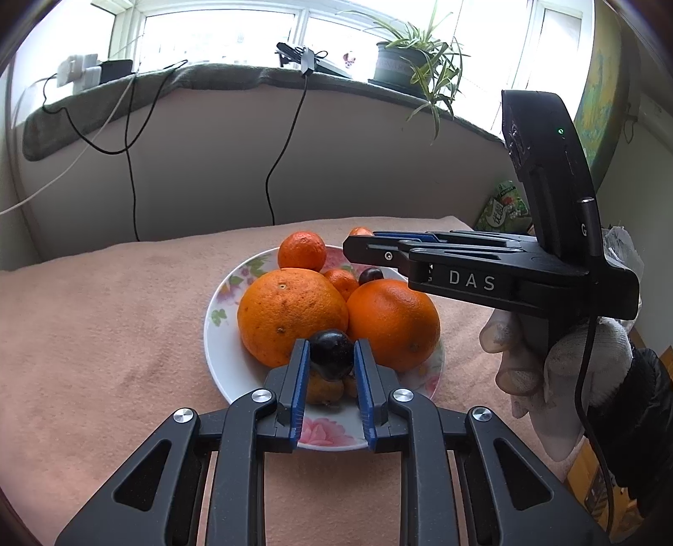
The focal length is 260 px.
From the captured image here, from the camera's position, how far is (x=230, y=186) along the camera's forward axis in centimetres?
37.1

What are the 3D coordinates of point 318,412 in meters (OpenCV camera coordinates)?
(-0.011, 0.087, 0.145)

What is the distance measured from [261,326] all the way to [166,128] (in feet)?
1.068

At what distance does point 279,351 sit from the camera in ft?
0.463

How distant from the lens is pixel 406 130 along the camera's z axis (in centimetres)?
44.0

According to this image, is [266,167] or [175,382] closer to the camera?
[175,382]

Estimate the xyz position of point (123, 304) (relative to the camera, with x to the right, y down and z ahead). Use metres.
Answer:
(-0.192, 0.027, 0.175)

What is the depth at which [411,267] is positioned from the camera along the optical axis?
0.115m

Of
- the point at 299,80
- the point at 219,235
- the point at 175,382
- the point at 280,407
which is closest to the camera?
the point at 280,407

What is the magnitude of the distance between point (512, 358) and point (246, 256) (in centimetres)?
24.6

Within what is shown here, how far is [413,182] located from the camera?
0.542m

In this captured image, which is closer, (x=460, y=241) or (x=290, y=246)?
(x=460, y=241)

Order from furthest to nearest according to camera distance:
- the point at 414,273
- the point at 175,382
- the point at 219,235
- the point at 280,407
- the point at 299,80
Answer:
the point at 299,80 → the point at 219,235 → the point at 175,382 → the point at 414,273 → the point at 280,407

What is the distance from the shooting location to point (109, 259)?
203mm

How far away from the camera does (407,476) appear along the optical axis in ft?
0.159

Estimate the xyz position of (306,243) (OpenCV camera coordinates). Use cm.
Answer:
(-2.3, -2.2, 19.7)

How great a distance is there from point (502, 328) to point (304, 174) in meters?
0.387

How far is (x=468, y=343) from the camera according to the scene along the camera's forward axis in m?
0.232

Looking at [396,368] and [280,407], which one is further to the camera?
[396,368]

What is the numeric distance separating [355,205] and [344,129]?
0.164 m

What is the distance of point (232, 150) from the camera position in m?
0.334

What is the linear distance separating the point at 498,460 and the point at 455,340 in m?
0.201

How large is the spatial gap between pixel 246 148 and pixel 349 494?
16.54 inches
